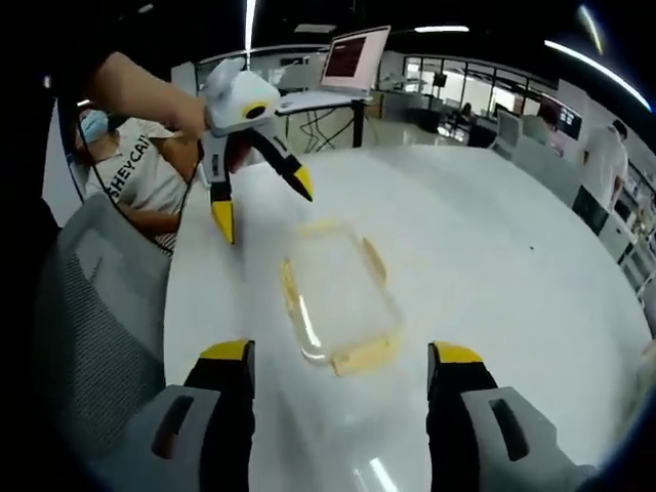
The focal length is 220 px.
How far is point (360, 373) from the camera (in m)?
0.172
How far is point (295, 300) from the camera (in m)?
0.227
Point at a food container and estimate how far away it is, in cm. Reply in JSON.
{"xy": [344, 317], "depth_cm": 21.2}
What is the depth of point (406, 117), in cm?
383.8
